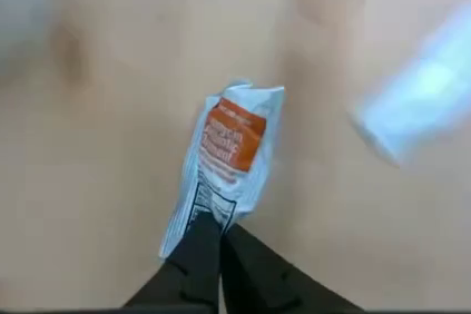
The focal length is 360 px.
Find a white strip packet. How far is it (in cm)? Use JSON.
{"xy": [228, 157], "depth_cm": 10.3}
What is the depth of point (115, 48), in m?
0.100
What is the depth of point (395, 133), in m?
0.109
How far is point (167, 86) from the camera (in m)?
0.102
